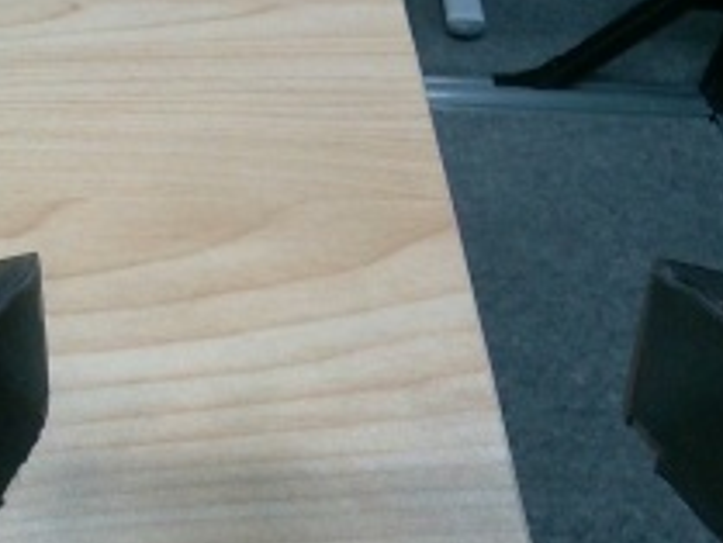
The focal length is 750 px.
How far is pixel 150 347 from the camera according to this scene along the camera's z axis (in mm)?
146

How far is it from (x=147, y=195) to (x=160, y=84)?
0.048 metres

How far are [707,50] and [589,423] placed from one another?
88.6cm

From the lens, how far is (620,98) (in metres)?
1.365

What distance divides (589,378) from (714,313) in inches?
35.27

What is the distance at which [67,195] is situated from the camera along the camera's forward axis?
0.571 feet

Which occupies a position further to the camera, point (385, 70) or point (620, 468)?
point (620, 468)

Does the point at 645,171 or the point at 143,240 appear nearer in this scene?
the point at 143,240

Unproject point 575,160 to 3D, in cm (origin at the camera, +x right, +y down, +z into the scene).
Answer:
(32.9, -17.4, 123.1)

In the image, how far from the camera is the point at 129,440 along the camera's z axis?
0.132m

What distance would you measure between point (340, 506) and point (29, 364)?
62 mm

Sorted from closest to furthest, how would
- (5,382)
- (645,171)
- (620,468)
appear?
(5,382) → (620,468) → (645,171)

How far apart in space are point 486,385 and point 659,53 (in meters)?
1.451

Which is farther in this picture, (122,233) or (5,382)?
(122,233)

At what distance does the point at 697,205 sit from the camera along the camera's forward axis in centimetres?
118.0

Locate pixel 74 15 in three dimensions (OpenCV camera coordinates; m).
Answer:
(-0.093, -0.083, 0.232)

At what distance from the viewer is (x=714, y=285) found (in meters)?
0.091

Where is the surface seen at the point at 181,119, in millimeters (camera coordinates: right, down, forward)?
(-49, -41, 199)

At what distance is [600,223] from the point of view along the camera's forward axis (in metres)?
1.138

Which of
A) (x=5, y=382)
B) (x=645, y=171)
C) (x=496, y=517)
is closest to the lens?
(x=5, y=382)

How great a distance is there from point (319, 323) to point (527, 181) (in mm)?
1071

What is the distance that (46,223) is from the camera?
16.7 cm

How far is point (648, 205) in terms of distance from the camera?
1.171 meters
